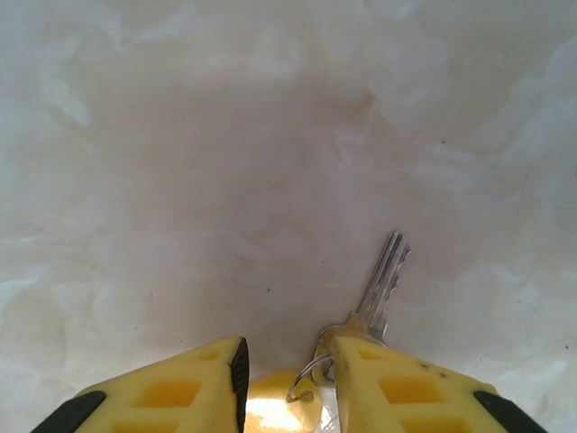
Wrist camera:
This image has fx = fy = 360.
<question>Estimate the real-world distance between the point at x=458, y=293 and the point at x=352, y=188. A rough figure will do.</question>
<answer>approx. 2 inches</answer>
<question>Please estimate how far the point at x=471, y=104 lies from the point at x=174, y=394. A rough figure will do.</question>
<answer>approx. 4 inches</answer>
<question>Does the point at x=443, y=121 appear closer to the camera than the point at x=174, y=394 in this picture? True or false?</question>
<answer>false</answer>
<question>Compute the depth of the point at x=471, y=104 in camera coordinates. A rough figure will do.</question>
<answer>approx. 4 inches</answer>
